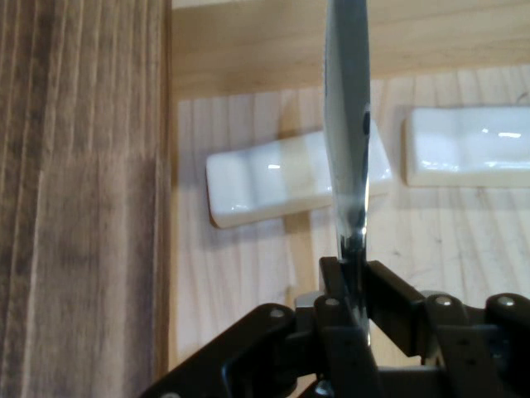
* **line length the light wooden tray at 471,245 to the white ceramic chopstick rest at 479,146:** 0.055 m
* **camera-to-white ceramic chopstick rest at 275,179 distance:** 0.288 m
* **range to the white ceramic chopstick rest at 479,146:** 0.281 m
